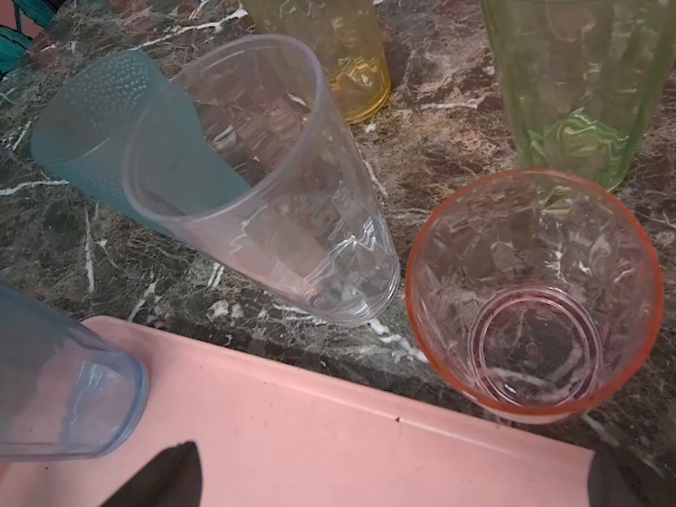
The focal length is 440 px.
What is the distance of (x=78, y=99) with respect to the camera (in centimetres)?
27.4

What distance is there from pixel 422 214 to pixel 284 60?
0.442ft

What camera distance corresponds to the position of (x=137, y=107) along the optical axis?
0.244m

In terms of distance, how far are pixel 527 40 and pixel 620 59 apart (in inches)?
1.33

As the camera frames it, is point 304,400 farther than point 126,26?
No

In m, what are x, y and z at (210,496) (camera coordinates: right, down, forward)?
(-0.065, 0.120, 0.257)

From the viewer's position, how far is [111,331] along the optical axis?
0.333 m

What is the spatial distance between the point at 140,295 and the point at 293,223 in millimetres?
227

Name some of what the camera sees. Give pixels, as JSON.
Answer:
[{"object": "short pink glass", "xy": [533, 294]}]

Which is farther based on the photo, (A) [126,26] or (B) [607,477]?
(A) [126,26]

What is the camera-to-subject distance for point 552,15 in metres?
0.134

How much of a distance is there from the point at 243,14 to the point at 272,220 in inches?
15.58

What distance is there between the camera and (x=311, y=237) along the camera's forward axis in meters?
0.177

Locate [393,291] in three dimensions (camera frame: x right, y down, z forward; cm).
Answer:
(3.4, 2.1, 26.2)

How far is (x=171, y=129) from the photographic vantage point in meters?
0.193

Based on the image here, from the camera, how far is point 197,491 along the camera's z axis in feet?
0.344

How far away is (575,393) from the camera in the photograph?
202 millimetres

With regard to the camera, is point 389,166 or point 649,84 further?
point 389,166
